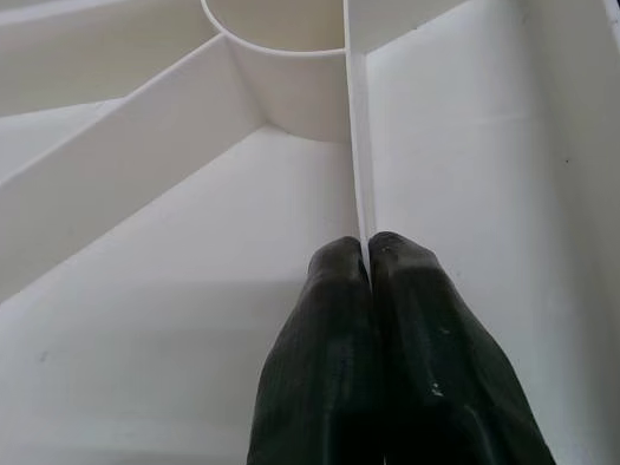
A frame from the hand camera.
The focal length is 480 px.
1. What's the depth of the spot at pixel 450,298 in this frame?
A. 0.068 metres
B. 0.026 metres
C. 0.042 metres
A
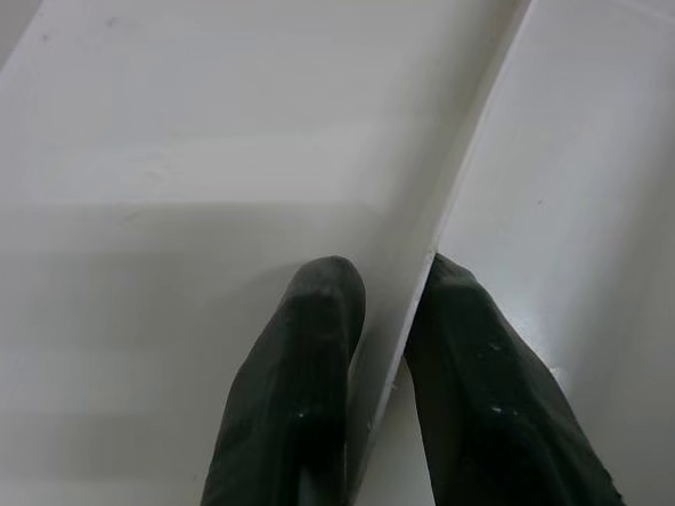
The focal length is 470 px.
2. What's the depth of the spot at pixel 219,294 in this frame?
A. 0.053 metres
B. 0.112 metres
B
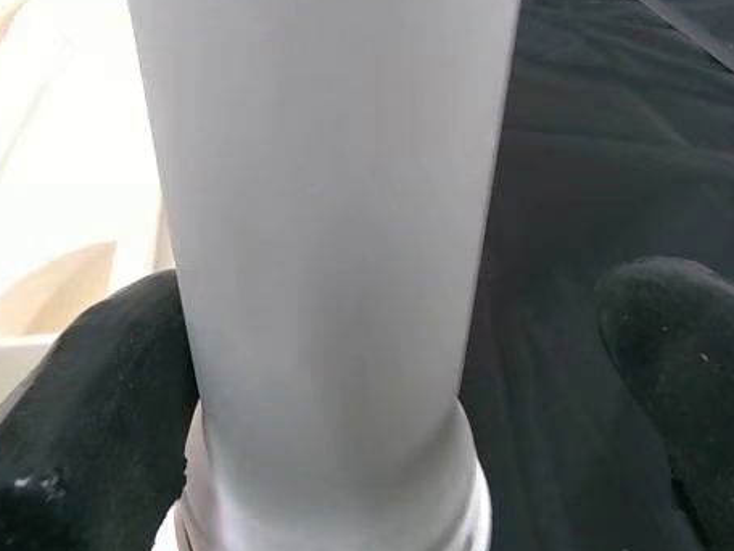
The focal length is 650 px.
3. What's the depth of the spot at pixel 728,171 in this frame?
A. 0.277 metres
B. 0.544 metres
A
